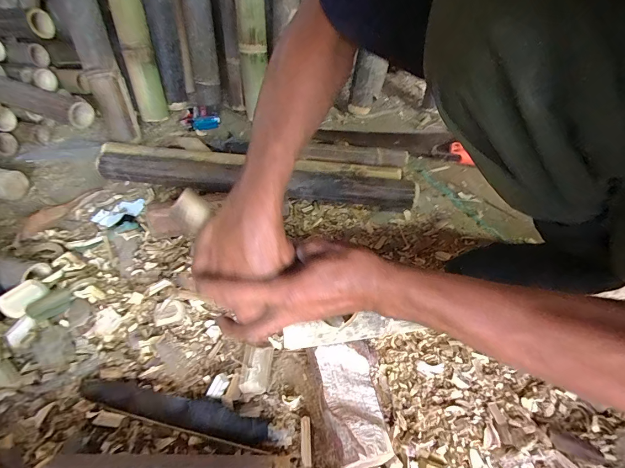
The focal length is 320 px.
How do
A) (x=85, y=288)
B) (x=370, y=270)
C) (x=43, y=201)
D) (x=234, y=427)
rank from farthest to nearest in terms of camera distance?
1. (x=43, y=201)
2. (x=85, y=288)
3. (x=234, y=427)
4. (x=370, y=270)

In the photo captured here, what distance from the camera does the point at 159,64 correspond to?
0.815 metres

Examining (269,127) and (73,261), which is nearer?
(269,127)

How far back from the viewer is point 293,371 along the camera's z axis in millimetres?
465

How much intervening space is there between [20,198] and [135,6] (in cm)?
46.9

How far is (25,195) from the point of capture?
663mm

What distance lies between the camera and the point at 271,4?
0.731 m

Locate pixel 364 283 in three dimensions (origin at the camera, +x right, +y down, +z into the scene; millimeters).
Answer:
(46, 44, 288)

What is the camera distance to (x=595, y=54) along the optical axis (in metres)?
0.181

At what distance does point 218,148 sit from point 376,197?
381 mm

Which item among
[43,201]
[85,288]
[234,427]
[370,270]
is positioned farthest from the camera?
[43,201]

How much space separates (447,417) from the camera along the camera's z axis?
0.423m

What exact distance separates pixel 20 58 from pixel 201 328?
2.760 ft

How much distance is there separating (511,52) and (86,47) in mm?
789

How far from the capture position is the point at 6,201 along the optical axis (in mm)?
654

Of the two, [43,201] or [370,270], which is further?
[43,201]

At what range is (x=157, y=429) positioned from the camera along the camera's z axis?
40.3 cm

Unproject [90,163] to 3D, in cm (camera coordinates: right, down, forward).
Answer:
(-51.7, -16.4, 75.3)

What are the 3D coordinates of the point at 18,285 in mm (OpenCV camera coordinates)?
(-441, 77, 486)

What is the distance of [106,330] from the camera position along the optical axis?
0.487 meters

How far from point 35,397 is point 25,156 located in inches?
23.48

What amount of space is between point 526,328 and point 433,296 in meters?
0.067

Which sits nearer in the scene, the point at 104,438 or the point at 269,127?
the point at 269,127
